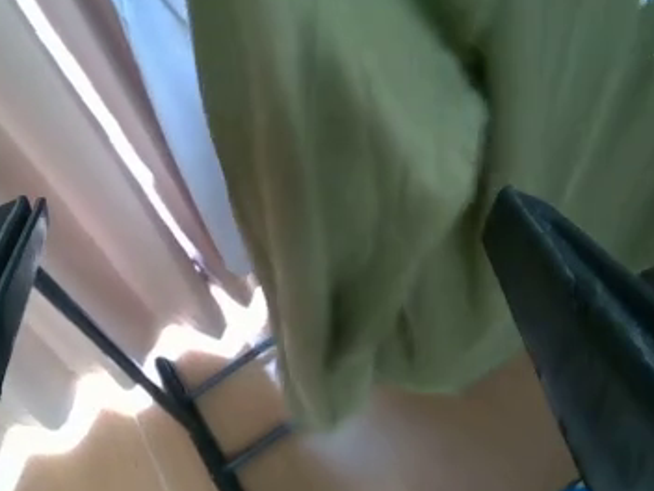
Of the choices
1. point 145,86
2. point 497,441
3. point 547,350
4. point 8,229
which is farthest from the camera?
point 497,441

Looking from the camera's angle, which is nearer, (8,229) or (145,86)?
(8,229)

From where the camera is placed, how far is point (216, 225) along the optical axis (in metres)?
0.98

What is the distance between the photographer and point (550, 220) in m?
0.16

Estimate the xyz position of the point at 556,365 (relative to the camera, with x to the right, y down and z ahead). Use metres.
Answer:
(0.050, 0.027, 0.149)

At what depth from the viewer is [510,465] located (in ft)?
3.52

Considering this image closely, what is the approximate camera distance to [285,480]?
110.0 centimetres

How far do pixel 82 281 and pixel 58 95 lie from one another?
384mm

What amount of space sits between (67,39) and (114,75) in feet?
0.25

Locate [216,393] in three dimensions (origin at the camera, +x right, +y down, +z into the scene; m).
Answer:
(-0.225, 0.296, 1.228)

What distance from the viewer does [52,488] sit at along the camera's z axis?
117.7 centimetres

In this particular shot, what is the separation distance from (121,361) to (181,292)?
11.90 inches

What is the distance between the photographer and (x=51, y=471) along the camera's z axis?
3.923ft

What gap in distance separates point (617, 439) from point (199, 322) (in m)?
1.18

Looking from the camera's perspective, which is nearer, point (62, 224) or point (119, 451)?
point (62, 224)

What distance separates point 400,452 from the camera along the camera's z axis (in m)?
1.10

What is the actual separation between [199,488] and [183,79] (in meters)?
0.75

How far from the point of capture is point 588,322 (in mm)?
138

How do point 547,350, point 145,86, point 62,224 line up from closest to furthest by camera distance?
point 547,350 → point 145,86 → point 62,224

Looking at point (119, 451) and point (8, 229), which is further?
point (119, 451)

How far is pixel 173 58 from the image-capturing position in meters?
0.75

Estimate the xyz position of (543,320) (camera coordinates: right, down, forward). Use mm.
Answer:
(49, 17, 156)

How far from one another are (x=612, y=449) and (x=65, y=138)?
2.662 feet
